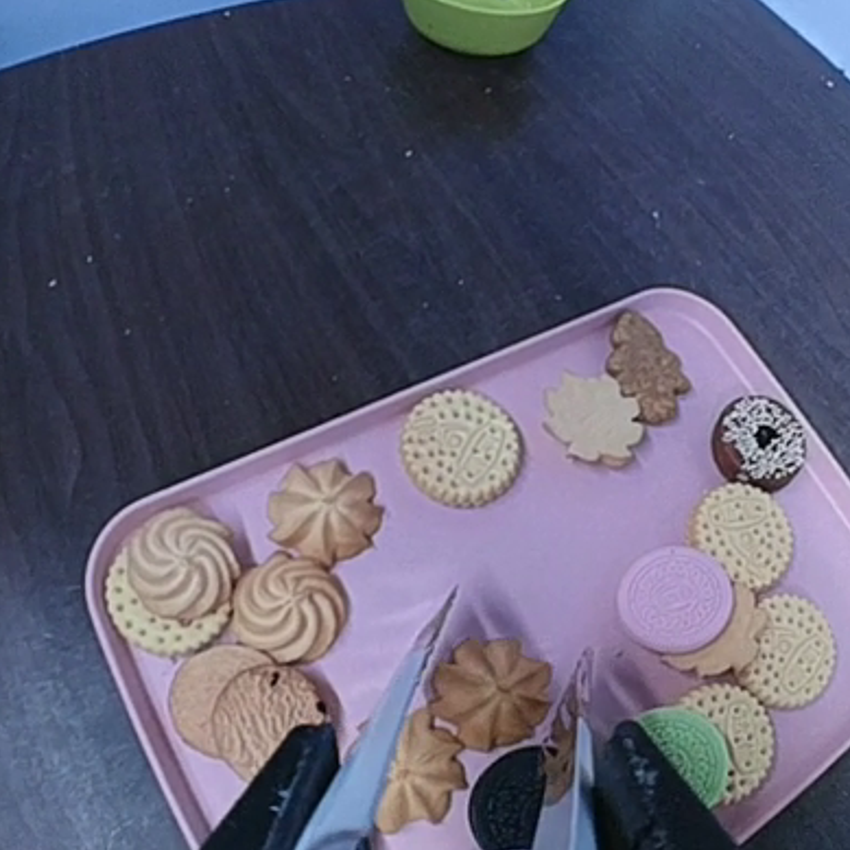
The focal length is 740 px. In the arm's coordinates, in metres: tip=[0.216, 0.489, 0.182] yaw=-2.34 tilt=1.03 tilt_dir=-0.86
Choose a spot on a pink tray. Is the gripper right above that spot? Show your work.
Pink tray: pixel (538, 560)
Spot straight below the gripper: (399, 787)
Gap right in the image ≈ 0.052 m
Gap up in the image ≈ 0.087 m
Image right, in the arm's axes = (cos(yaw), sin(yaw)) = (cos(-2.34), sin(-2.34)) = (-0.696, -0.718)
Image up, in the arm's axes = (-sin(yaw), cos(yaw)) = (0.718, -0.696)
Move = gap right × image right + gap up × image up = 0.052 × (-0.696, -0.718) + 0.087 × (0.718, -0.696) = (0.026, -0.098) m
Goal = tip + move = (0.216, 0.489) + (0.026, -0.098) = (0.242, 0.391) m
Distance to move = √(0.026² + (-0.098)²) = 0.101 m
Lined up (within 0.02 m)? 0.101 ≥ 0.02, so no
